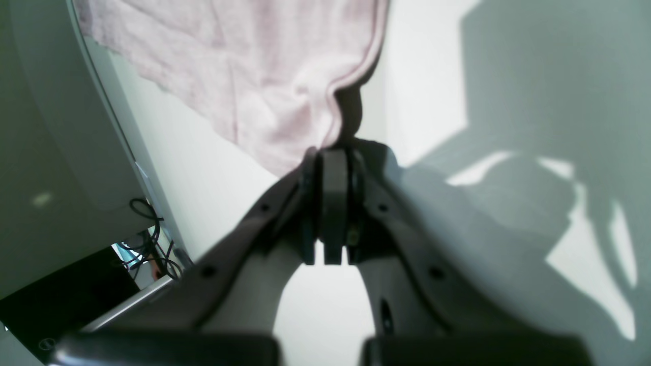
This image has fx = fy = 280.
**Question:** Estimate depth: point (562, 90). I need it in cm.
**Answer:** 6.5

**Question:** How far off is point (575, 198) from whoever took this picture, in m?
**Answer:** 0.072

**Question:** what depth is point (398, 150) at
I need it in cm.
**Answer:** 10.3

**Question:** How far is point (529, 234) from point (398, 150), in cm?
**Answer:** 4.9

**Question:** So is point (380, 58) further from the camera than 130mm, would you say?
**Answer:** No

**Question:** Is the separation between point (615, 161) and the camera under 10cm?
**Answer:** Yes

